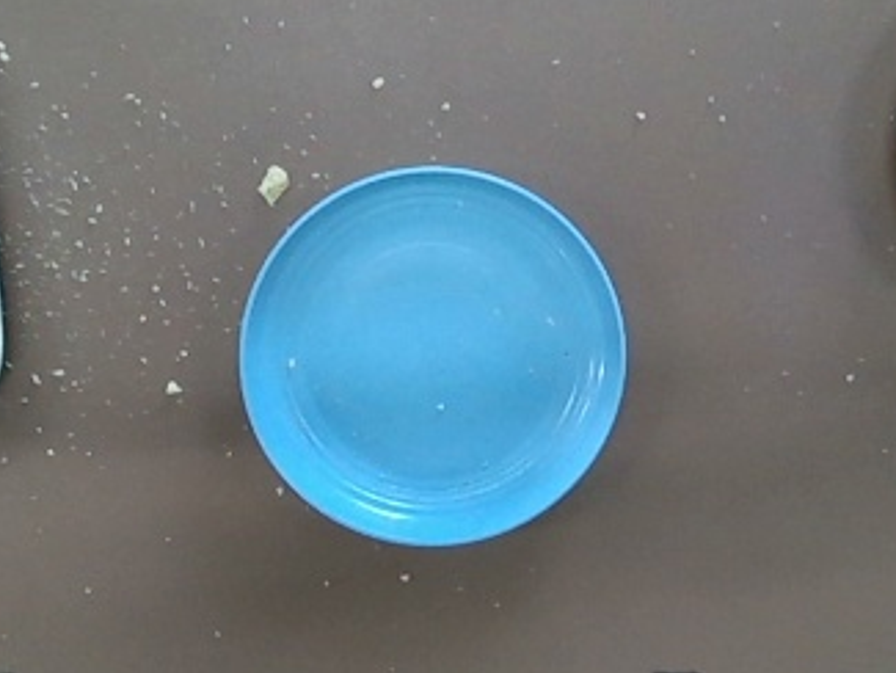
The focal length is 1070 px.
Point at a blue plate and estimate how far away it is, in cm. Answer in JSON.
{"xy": [431, 357], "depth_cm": 56.4}
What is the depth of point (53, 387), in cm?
57.2
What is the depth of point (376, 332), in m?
0.562
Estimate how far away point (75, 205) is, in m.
0.559
